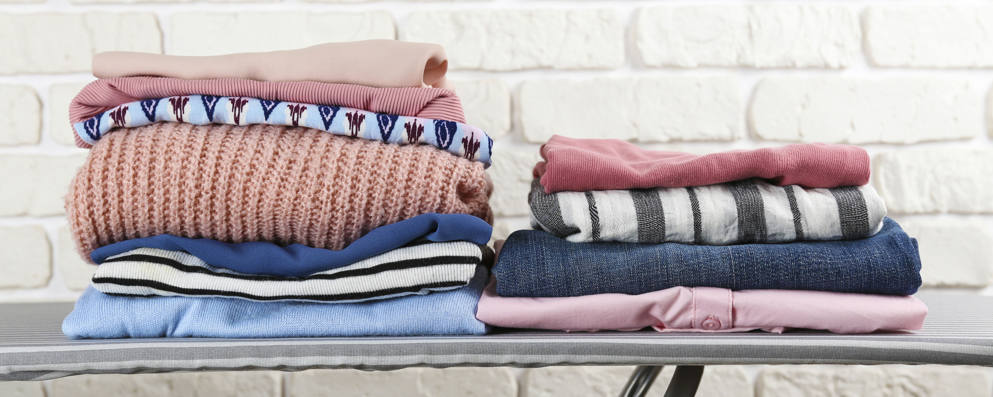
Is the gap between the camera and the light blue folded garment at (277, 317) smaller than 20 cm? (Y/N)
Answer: N
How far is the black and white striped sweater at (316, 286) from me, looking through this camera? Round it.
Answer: 49 cm
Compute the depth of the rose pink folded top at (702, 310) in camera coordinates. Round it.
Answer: 49 cm
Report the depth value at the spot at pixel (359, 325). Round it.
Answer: 49 cm
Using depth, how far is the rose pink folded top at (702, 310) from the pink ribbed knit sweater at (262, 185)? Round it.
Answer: 34 cm
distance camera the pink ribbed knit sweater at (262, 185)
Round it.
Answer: 50 cm
